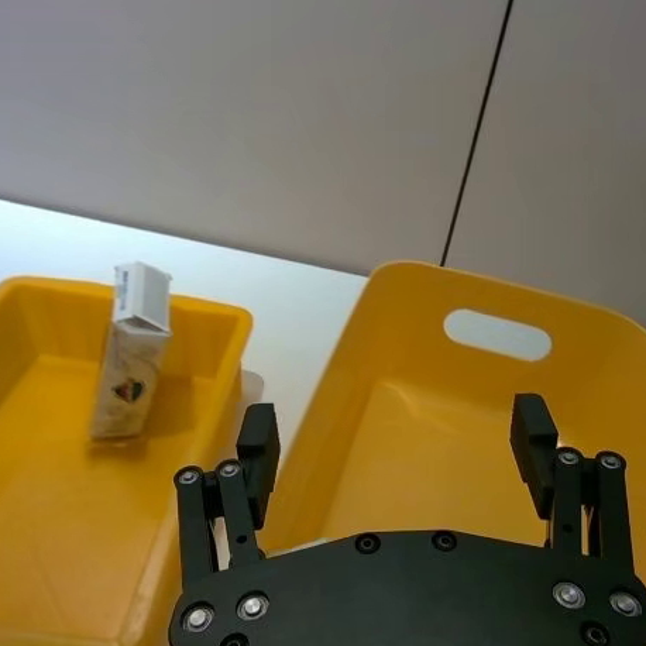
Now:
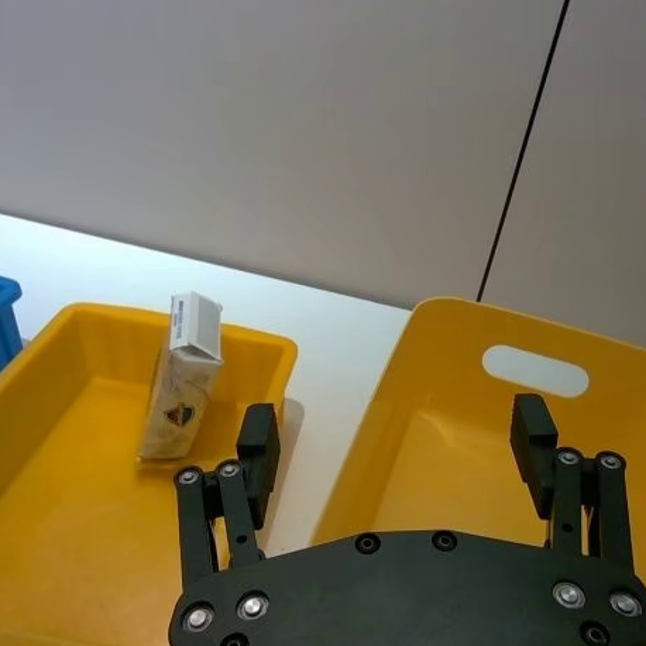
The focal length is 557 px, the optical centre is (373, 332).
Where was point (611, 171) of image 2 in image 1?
[573, 129]
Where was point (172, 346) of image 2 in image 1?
[116, 318]
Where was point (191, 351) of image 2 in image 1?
[136, 324]
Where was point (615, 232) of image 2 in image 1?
[578, 192]
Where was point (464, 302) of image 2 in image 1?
[424, 266]
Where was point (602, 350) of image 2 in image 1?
[565, 312]
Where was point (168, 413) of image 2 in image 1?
[116, 390]
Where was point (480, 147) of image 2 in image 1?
[439, 106]
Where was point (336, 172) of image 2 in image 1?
[291, 135]
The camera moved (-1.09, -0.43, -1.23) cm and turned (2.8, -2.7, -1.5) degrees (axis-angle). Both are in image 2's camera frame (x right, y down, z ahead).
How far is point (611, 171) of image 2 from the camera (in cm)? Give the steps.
Same point in image 1: (573, 129)
Lens distortion: small
Without the rotation = (573, 129) rotated by (-2.8, 2.7, 1.5) degrees = (605, 162)
Disparity in y = 162 - 171 = -9 px, too small to triangulate
Estimated depth: about 45.5 cm
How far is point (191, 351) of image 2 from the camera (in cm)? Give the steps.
Same point in image 1: (136, 324)
Lens distortion: small
Without the rotation = (136, 324) rotated by (-2.8, 2.7, 1.5) degrees = (166, 345)
Disparity in x = 166 - 191 = -25 px
Pixels from centre = 166 - 373 = -207 px
Depth = (focal length * move right - pixels from centre * move ahead) / disparity = (557 * (-1.09) - (-207) * (-1.23)) / (-25) = (-607.13 - 254.61) / (-25) = -861.74 / (-25) = 34.5 cm
